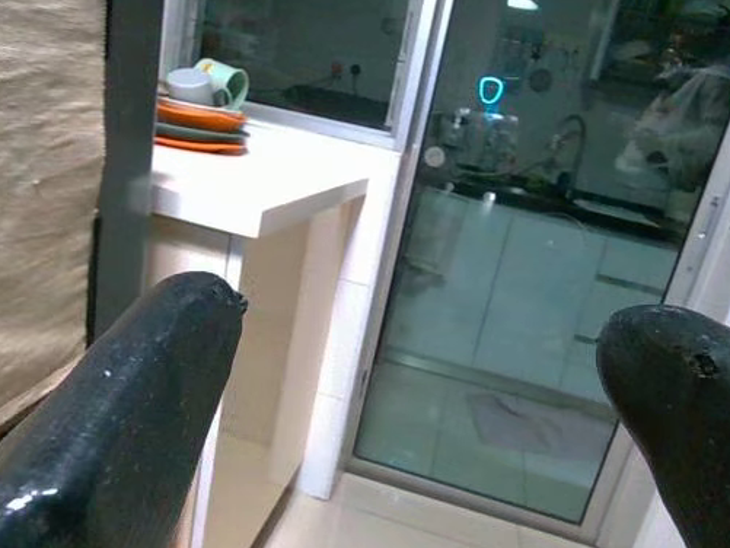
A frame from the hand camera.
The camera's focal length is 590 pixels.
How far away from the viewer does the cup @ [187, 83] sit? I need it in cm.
99.1

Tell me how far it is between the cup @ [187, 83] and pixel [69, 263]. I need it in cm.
61.7

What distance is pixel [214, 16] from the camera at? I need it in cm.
116.4

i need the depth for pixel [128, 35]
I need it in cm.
47.2

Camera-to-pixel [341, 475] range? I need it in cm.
137.3

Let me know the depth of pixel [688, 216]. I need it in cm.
112.6

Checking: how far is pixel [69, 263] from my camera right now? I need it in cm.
46.2

